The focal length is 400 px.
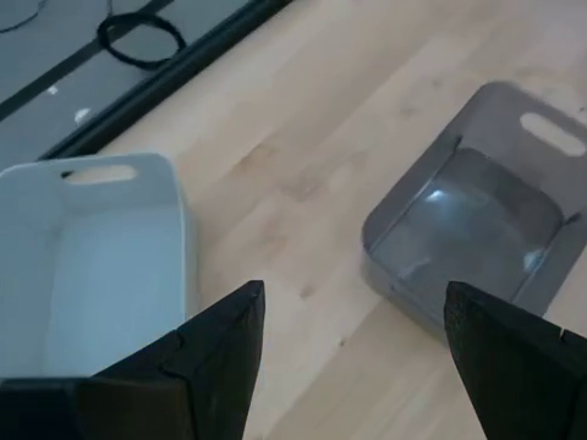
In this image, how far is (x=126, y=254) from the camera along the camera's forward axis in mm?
357

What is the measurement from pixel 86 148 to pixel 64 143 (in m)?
0.02

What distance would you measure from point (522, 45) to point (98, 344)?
524 millimetres

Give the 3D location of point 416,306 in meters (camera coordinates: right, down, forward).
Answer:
(0.103, 0.072, 0.326)

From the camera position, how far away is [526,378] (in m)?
0.07

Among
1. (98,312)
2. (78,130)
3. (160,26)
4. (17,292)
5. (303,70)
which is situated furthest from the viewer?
(160,26)

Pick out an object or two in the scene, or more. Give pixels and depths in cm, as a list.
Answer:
- tabletop [289,160]: 38.9 cm

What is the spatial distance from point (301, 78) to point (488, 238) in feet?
0.82

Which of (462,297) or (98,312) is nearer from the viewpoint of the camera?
(462,297)

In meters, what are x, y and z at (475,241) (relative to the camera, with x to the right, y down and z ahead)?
(0.164, 0.019, 0.347)

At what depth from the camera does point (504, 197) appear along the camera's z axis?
1.188 feet

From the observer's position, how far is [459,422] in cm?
29.3

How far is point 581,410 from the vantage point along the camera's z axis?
0.06 metres

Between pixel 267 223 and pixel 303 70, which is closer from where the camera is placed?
pixel 267 223

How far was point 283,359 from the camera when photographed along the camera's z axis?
31.8cm

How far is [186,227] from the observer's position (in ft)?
1.02

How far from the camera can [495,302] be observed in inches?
3.41

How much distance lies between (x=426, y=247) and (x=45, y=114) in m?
1.59
